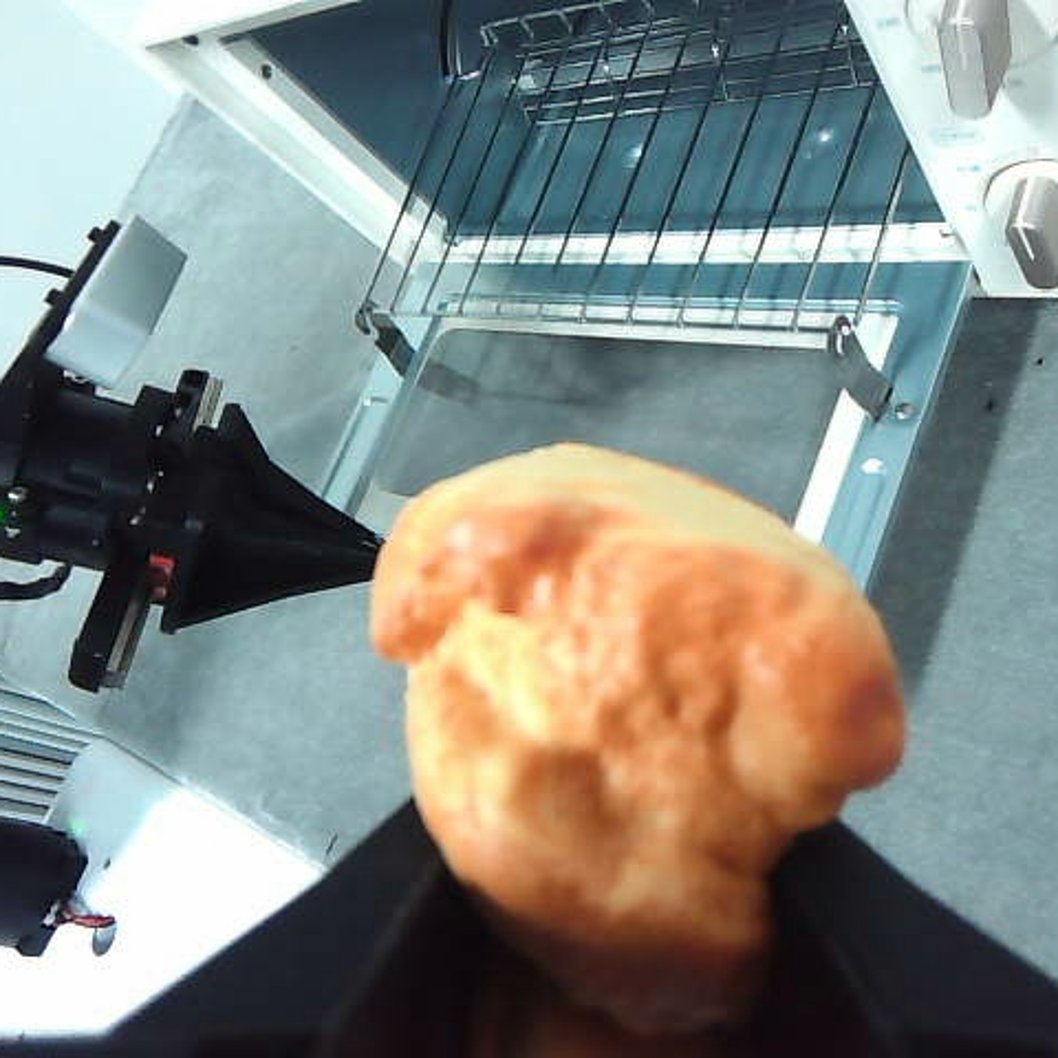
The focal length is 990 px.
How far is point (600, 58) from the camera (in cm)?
49.8
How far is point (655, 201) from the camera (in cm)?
46.5
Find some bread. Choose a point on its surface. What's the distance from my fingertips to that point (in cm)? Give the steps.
Where the fingertips would meet: pixel (611, 764), depth ≈ 12.3 cm
Bread: pixel (631, 717), depth ≈ 7.9 cm
Ahead = object depth − fingertip depth = 7.9 − 12.3 = -4.4 cm
Right of the fingertips ≈ 0.1 cm
Down from the fingertips ≈ -1.4 cm
Total distance = √(ahead² + right² + down²) = √((-4.4)² + 0.1² + (-1.4)²) = 4.6 cm
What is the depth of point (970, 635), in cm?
33.4
